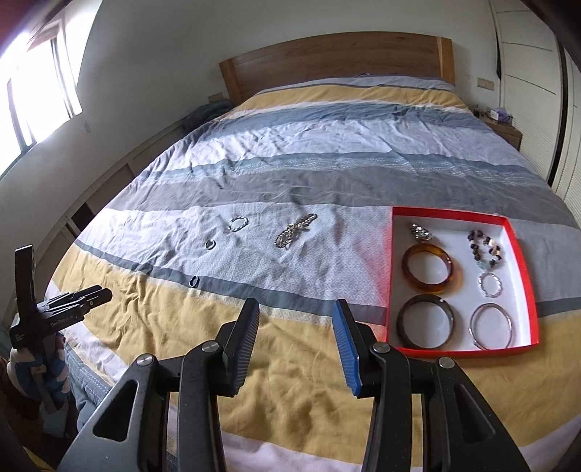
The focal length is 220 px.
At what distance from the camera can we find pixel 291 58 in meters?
1.25

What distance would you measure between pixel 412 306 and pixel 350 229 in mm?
156

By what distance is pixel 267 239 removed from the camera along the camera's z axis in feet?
1.21

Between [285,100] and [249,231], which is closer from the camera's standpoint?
[249,231]

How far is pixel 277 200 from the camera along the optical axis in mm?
430

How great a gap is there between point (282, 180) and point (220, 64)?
1.77 meters

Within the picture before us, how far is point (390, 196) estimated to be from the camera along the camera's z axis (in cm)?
37.6

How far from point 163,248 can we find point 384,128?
0.75 metres

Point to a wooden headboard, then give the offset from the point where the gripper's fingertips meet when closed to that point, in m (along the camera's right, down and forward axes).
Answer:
(338,62), offset (0.309, -1.386, 1.067)

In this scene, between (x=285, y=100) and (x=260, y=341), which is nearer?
(x=260, y=341)

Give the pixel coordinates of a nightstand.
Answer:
(505,131)

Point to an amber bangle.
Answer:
(429,269)

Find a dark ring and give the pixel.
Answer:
[194, 280]

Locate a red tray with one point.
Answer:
(394,276)

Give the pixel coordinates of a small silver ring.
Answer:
(210, 244)

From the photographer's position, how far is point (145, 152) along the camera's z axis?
1375 millimetres

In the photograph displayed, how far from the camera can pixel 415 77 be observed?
100.8 centimetres

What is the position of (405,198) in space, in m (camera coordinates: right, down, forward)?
(0.199, -0.088, 0.363)

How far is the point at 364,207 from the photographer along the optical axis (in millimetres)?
372

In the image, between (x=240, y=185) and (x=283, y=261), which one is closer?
(x=283, y=261)

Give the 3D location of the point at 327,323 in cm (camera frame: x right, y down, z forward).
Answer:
(3.7, 8.9, 24.9)

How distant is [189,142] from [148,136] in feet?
2.47

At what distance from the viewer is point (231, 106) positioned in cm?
164.1
